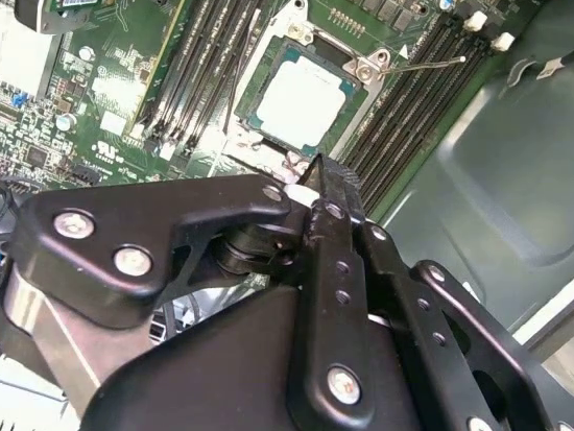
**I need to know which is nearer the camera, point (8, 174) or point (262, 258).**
Point (262, 258)

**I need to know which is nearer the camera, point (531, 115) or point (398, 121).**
Point (531, 115)

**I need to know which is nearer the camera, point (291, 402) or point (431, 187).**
Point (291, 402)

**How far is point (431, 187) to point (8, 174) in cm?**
27.7 centimeters

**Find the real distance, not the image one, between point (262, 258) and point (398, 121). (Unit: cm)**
17.5 centimeters

